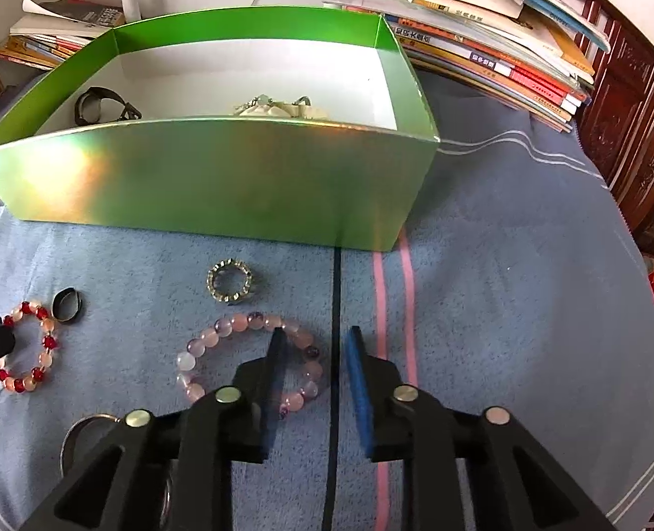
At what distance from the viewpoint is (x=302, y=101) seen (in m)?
0.189

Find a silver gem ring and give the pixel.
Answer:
[229,280]

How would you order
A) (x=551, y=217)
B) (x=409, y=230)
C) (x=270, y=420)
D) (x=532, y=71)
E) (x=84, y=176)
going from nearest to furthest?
(x=270, y=420) < (x=84, y=176) < (x=409, y=230) < (x=551, y=217) < (x=532, y=71)

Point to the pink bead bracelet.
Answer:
(239, 323)

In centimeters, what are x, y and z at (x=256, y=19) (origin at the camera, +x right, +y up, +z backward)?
(-6.1, 21.9, -20.2)

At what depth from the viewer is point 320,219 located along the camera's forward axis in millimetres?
137

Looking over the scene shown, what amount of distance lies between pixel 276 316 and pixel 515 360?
12.6 cm

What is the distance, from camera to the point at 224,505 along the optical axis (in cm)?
4.5

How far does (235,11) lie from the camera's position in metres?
0.194

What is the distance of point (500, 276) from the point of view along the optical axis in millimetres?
159

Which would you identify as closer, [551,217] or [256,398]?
[256,398]

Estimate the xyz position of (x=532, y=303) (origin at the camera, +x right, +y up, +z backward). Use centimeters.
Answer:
(12.3, -2.3, -15.2)

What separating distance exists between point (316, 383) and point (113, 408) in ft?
0.316

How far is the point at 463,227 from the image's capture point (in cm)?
17.2

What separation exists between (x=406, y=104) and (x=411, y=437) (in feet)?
0.476

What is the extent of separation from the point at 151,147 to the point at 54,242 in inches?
4.81

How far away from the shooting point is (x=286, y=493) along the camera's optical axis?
0.098 meters

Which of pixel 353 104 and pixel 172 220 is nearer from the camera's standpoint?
pixel 172 220

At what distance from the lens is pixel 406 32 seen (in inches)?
9.97
